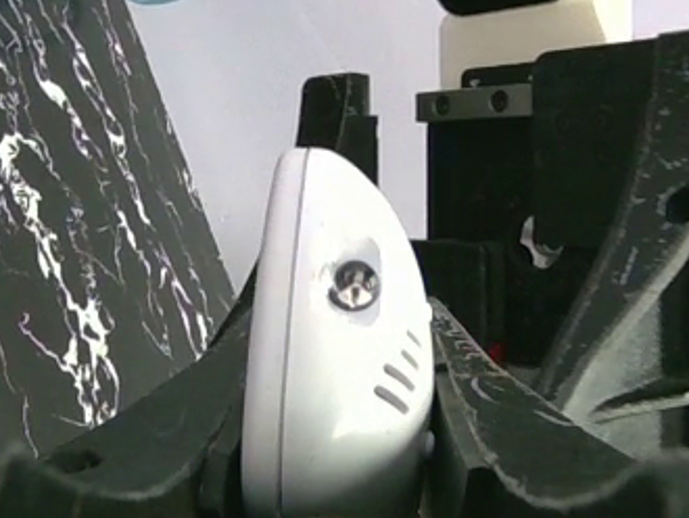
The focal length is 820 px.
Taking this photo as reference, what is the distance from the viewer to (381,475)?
0.08 meters

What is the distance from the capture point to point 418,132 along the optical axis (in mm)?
750

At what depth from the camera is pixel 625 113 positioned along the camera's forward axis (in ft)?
0.63

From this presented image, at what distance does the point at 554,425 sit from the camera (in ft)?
0.29

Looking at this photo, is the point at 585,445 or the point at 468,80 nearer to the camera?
the point at 585,445

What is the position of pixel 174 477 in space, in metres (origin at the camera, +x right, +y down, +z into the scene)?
(-0.014, 0.018, 0.067)

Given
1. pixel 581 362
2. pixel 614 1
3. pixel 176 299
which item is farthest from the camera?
pixel 176 299

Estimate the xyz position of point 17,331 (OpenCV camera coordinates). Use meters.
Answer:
(-0.171, 0.037, 0.432)

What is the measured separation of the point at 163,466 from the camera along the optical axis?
7.3 cm

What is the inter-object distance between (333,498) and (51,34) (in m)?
0.53

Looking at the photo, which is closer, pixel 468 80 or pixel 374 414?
pixel 374 414

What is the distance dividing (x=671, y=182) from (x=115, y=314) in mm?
433

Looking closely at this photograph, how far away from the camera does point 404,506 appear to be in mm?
91

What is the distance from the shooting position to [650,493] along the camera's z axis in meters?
0.04

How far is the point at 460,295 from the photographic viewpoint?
22.9 cm

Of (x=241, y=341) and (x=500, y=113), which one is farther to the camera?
(x=500, y=113)

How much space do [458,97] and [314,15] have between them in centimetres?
53.2

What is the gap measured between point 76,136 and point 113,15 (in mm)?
160

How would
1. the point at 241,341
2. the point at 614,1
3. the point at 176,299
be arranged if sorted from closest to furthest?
the point at 241,341 < the point at 614,1 < the point at 176,299

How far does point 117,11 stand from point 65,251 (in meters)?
0.26

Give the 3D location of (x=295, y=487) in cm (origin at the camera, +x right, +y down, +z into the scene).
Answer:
(-0.5, 2.2, 8.1)

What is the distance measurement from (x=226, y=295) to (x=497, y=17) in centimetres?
53.1

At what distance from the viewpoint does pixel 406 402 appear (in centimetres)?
8.6
